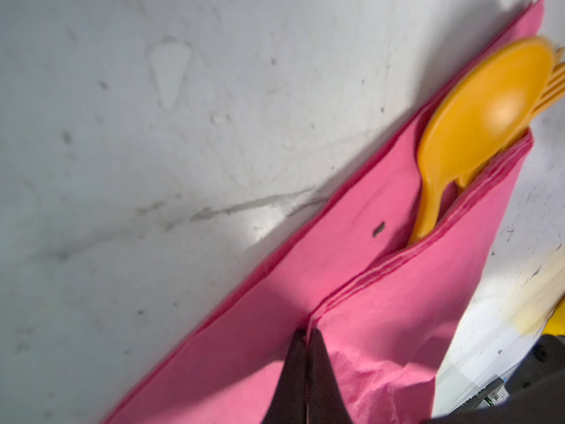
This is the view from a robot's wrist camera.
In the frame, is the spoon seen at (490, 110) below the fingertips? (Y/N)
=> N.
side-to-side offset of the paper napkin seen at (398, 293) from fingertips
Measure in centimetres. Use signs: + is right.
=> 4.1
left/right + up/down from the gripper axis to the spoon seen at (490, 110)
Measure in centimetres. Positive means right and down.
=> (5.8, -8.0)
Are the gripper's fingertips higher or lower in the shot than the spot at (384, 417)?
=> Higher.
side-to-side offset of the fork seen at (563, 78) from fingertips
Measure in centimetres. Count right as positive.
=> 8.9
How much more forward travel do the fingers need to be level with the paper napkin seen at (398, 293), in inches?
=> 0.7
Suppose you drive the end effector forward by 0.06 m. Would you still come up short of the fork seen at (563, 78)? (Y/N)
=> N.
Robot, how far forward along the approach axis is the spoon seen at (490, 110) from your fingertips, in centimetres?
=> 1.8
